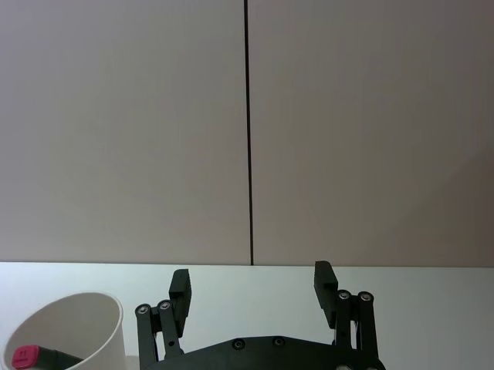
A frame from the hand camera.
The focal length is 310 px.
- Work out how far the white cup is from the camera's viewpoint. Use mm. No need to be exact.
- About 296 millimetres
